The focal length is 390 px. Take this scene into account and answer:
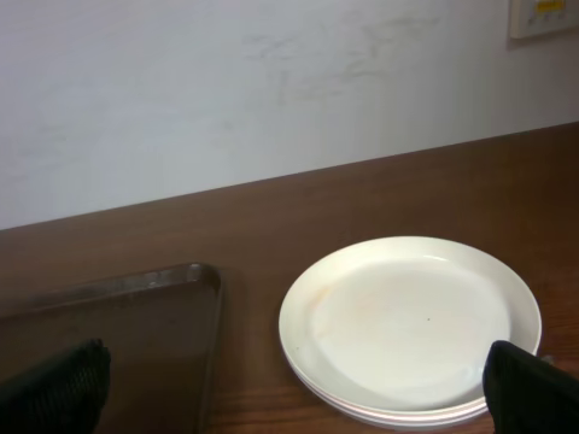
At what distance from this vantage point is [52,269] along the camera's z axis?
50.9cm

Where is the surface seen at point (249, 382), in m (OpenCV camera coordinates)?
(-0.030, 0.126, 0.297)

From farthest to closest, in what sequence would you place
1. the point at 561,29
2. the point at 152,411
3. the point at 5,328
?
the point at 561,29 → the point at 5,328 → the point at 152,411

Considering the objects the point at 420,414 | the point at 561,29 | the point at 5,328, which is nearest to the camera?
the point at 420,414

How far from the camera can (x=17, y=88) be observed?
552mm

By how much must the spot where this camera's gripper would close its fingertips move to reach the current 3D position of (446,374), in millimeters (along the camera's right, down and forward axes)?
(105, 72, 167)

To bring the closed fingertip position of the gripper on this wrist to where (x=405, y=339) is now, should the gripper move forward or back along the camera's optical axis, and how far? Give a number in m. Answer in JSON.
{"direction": "forward", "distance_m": 0.200}

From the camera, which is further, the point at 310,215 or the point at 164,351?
the point at 310,215

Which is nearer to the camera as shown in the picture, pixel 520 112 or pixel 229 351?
pixel 229 351

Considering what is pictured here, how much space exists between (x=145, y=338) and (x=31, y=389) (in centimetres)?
31.3

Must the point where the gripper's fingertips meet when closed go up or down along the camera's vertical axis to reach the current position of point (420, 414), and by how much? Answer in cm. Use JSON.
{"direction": "down", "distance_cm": 7.8}

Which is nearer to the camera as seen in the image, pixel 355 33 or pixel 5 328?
pixel 5 328

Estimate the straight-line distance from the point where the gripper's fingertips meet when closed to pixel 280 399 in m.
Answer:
0.207

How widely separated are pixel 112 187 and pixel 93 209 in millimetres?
56

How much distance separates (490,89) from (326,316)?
443 millimetres

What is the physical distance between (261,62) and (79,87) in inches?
10.26

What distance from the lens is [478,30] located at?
0.525 m

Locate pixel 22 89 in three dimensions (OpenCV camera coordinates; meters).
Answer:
(-0.378, -0.180, 0.553)

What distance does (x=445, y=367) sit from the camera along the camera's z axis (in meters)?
0.268

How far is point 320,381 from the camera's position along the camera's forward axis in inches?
10.76

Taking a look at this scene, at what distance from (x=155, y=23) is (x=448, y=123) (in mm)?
440

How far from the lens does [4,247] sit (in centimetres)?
59.4

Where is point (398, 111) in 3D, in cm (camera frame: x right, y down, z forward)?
(16.3, -15.7, 57.9)

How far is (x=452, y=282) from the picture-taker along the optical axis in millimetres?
332

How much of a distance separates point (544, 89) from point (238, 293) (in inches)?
20.90

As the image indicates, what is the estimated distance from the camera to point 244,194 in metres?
0.590

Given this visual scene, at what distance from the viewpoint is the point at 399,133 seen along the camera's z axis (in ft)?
1.956
